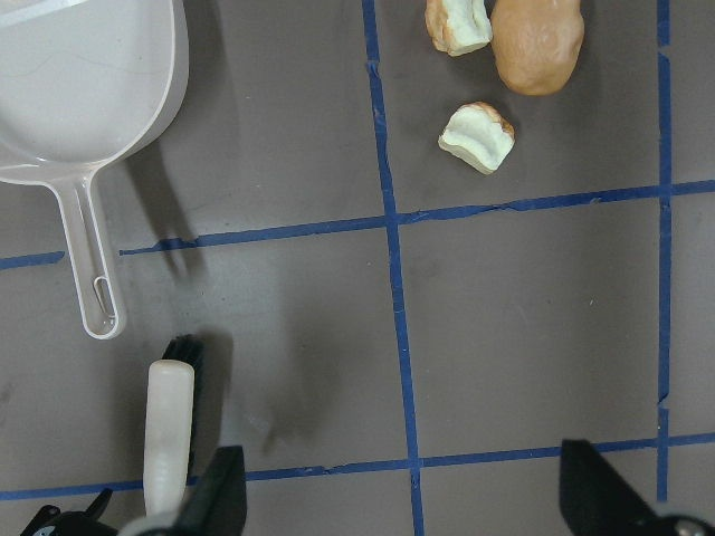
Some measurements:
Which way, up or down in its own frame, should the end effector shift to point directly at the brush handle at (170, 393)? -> You'd move down.
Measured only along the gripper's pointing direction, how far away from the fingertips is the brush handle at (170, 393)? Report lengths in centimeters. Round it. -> Roughly 27 cm ahead of the tips.
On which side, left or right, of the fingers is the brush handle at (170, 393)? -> Should be left.
